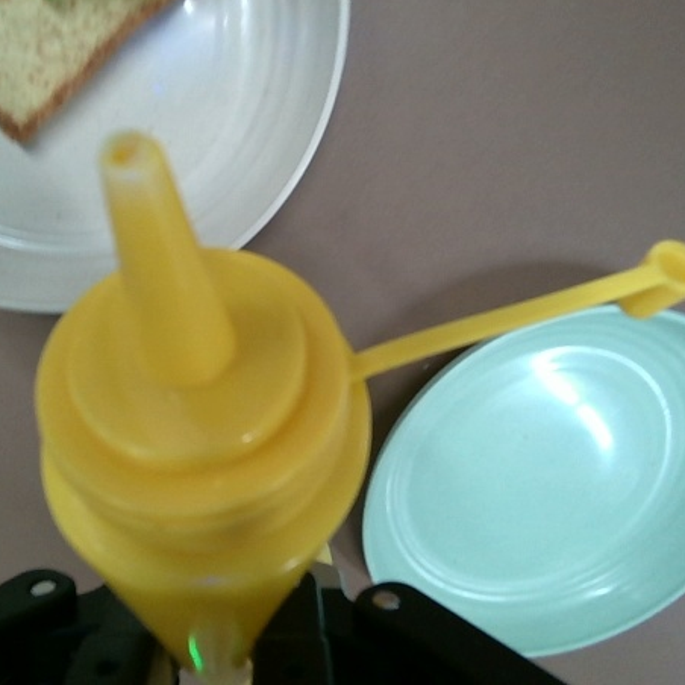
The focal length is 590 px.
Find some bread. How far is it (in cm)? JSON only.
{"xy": [18, 47], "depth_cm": 18.3}
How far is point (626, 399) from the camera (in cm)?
28.4
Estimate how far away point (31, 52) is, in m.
0.185
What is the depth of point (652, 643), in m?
0.360
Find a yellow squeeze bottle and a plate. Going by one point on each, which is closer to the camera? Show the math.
Yellow squeeze bottle: at (205, 416), depth ≈ 8.4 cm
Plate: at (572, 473), depth ≈ 29.7 cm
Compare the depths: 8.4 < 29.7
Closer: yellow squeeze bottle
